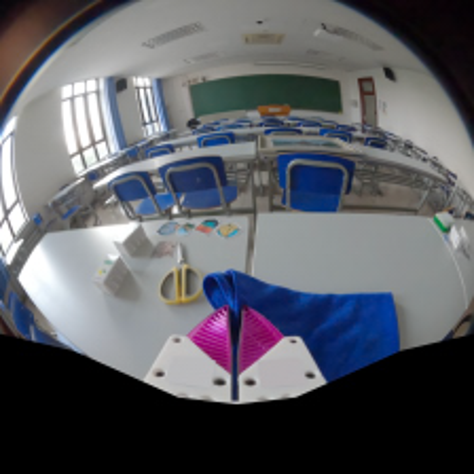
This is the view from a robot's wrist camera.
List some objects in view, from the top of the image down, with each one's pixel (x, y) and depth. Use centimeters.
- green chalkboard: [244, 92], 493.1 cm
- blue curtain: [161, 111], 499.3 cm
- blue chair: [345, 136], 144.7 cm
- blue chair: [221, 138], 167.1 cm
- blue chair: [379, 142], 138.4 cm
- blue chair: [157, 151], 163.5 cm
- blue chair: [310, 183], 82.4 cm
- blue chair: [193, 183], 99.4 cm
- blue chair: [128, 187], 101.2 cm
- colorful sticker: [170, 227], 45.6 cm
- colorful sticker: [206, 227], 43.6 cm
- colorful sticker: [229, 229], 41.8 cm
- white box: [113, 271], 29.9 cm
- yellow-handled scissors: [174, 286], 29.9 cm

